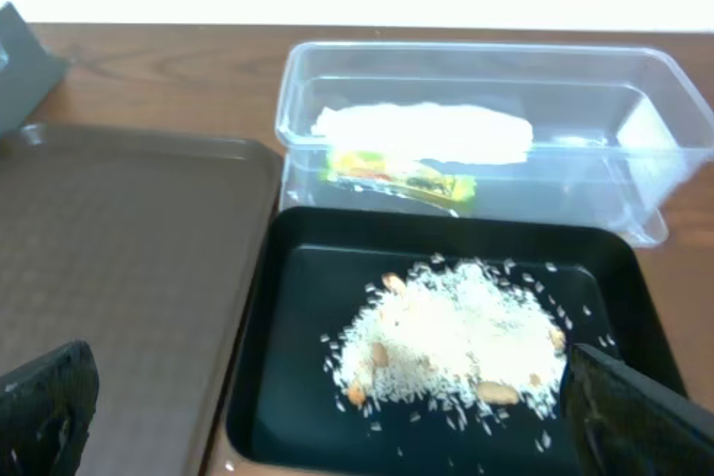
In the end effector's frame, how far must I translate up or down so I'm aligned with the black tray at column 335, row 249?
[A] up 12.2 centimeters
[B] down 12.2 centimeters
B
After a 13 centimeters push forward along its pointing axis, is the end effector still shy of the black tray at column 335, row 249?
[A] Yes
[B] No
A
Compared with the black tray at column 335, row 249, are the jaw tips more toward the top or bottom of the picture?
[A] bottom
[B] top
A
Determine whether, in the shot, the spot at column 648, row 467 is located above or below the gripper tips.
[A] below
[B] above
A
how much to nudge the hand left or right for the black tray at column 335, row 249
right 0.8 centimeters
